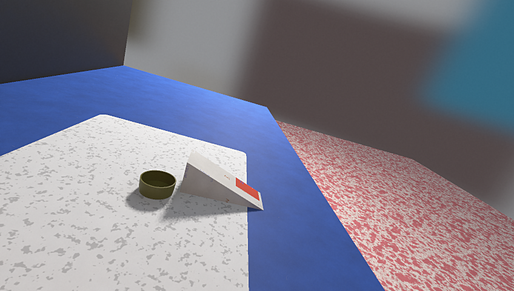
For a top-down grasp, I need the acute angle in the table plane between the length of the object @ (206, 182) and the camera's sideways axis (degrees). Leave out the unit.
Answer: 5
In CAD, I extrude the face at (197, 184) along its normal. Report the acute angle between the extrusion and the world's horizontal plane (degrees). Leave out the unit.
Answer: 0
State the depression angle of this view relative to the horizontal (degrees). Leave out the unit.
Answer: 18
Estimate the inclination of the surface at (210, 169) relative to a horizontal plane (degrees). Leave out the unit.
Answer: 21
